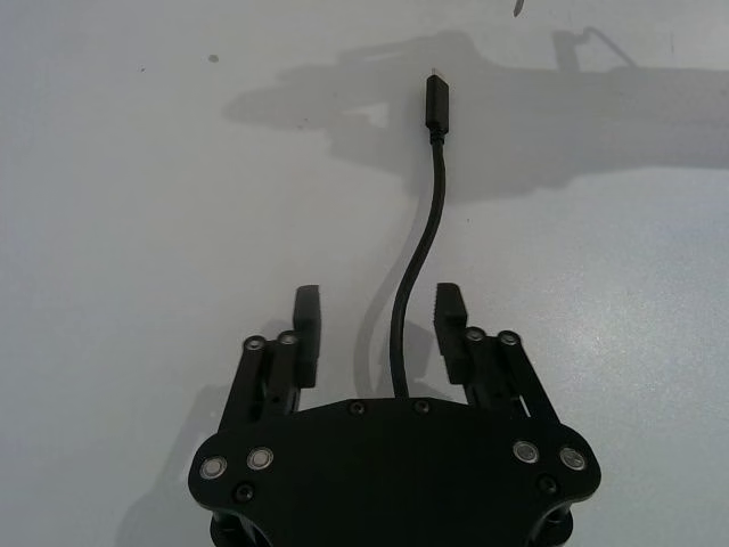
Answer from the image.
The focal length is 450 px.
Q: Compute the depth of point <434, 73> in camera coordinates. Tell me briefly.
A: Somewhere near 24cm.
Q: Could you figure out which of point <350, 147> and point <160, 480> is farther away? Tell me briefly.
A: Point <350, 147>.
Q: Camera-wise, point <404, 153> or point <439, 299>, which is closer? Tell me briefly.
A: That would be point <439, 299>.
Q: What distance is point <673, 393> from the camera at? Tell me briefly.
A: Its depth is about 18cm.
